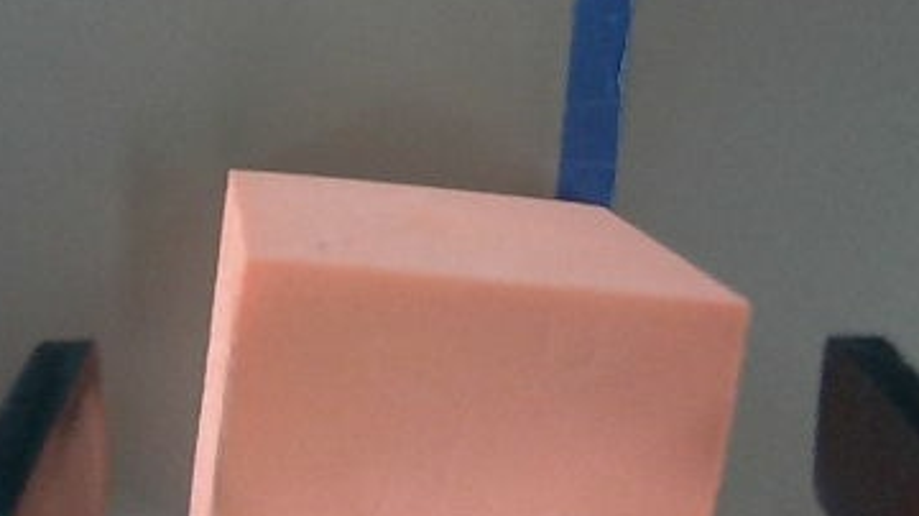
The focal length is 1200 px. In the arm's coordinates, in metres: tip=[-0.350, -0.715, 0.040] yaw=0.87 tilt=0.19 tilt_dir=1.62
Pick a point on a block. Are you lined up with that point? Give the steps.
Block: at (455, 458)
Where the gripper would land: (456, 373)
Offset right in the image ≈ -0.004 m
Offset up in the image ≈ -0.002 m
Image right, in the arm's axes = (cos(yaw), sin(yaw)) = (cos(0.87), sin(0.87)) = (0.645, 0.764)
Image up, in the arm's axes = (-sin(yaw), cos(yaw)) = (-0.764, 0.645)
Move = offset right × image right + offset up × image up = -0.004 × (0.645, 0.764) + (-0.002) × (-0.764, 0.645) = (-0.001, -0.004) m
New position = tip + move = (-0.350, -0.715) + (-0.001, -0.004) = (-0.351, -0.719) m
Length of the move = √((-0.001)² + (-0.004)²) = 0.004 m
Lined up (within 0.02 m)? 0.004 < 0.02, so yes
